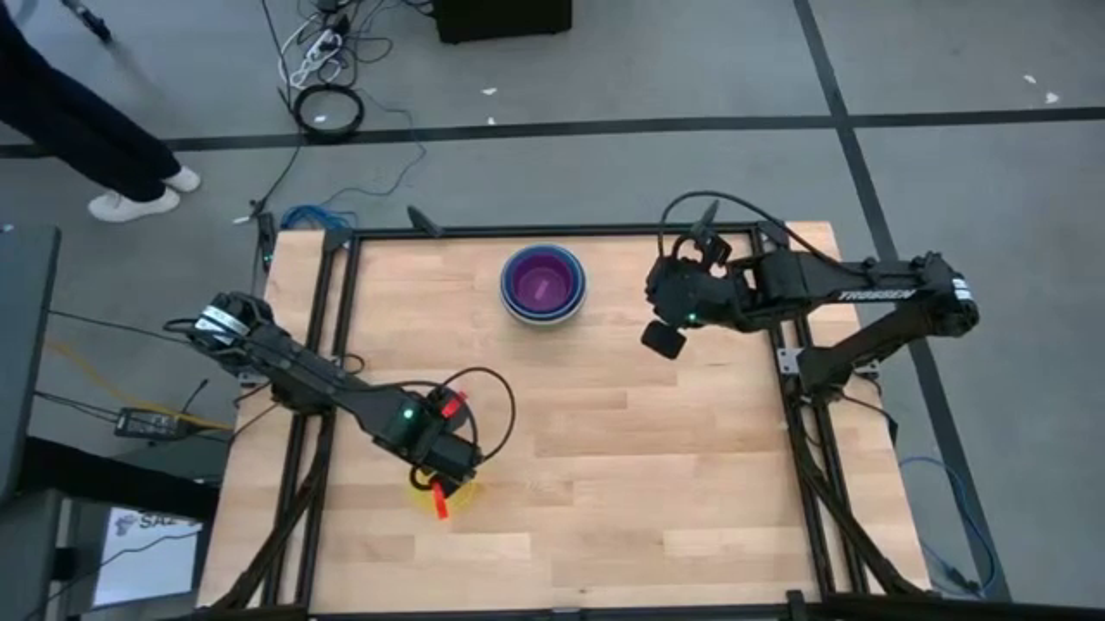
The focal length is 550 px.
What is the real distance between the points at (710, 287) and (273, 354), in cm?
51.2
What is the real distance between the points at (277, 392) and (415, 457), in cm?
31.6
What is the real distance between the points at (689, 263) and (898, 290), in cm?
25.5
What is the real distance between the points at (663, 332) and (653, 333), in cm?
1.4
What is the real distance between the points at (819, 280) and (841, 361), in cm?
31.2
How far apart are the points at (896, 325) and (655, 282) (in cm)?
35.2
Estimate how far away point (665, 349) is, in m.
0.764
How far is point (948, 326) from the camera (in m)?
0.674
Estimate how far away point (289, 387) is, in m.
0.865
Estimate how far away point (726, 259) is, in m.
0.776
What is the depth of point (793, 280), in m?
0.611
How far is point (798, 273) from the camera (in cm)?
61.6
